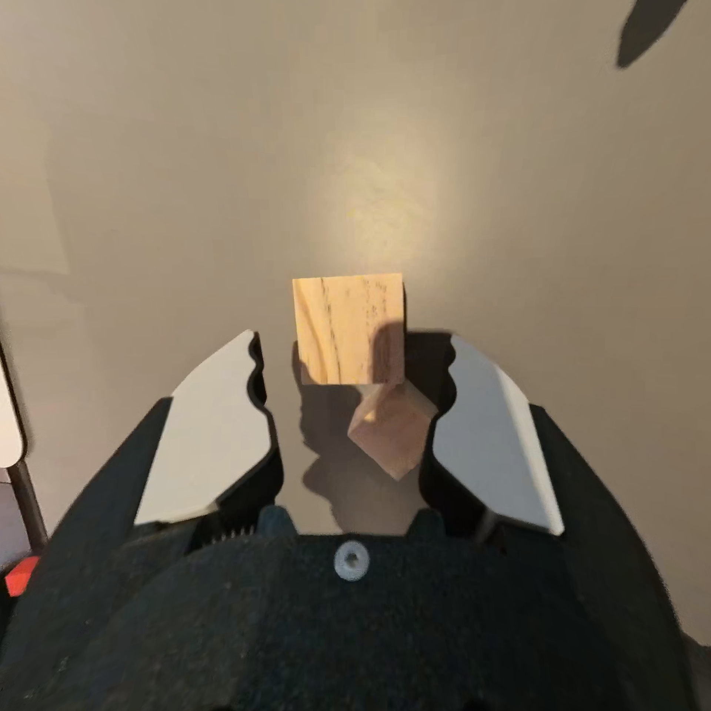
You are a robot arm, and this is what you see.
> Which is the more faraway one, the point at (612, 628) or the point at (190, 330)?
a. the point at (190, 330)
b. the point at (612, 628)
a.
> How far is the point at (409, 345) away from the point at (190, 330)?
a. 0.15 m
b. 0.30 m
a.
> Between the point at (168, 503) and the point at (177, 1), how far is it?
a. 0.62 m
b. 0.25 m
c. 0.40 m
b.
